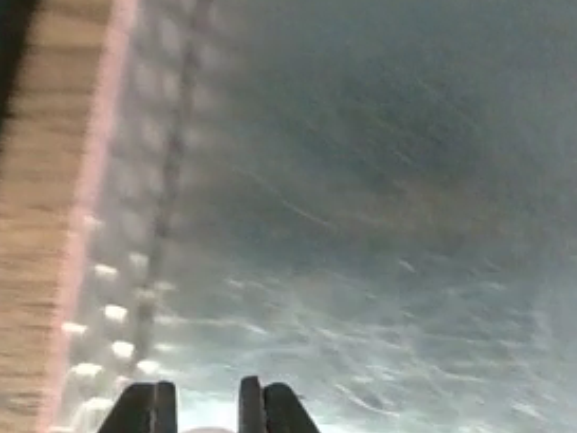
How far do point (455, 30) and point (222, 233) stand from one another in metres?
0.06

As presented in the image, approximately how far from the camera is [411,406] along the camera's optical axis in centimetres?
16.5

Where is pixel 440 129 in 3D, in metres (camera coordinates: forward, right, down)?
(0.160, 0.029, -0.017)

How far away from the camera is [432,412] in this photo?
16.5 cm

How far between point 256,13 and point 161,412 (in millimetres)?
97

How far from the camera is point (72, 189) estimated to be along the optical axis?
6.81 inches

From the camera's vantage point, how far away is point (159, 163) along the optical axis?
15.7cm

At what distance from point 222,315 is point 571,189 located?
0.231 feet

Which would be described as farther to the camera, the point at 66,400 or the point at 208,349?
the point at 208,349

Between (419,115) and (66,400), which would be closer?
(66,400)

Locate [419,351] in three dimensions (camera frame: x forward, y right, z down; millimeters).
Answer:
(164, 24, 25)

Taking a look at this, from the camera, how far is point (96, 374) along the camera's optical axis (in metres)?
0.14

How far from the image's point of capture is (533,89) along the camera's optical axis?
158 millimetres

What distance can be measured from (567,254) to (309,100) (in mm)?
55

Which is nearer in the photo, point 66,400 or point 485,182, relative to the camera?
point 66,400

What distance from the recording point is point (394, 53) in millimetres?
160

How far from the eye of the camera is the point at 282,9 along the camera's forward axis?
6.36 inches

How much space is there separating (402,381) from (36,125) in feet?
0.30

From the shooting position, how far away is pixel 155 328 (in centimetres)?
17.0

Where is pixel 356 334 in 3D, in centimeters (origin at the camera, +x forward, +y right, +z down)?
(16.5, 1.3, 2.3)

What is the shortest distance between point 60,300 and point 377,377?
68 millimetres
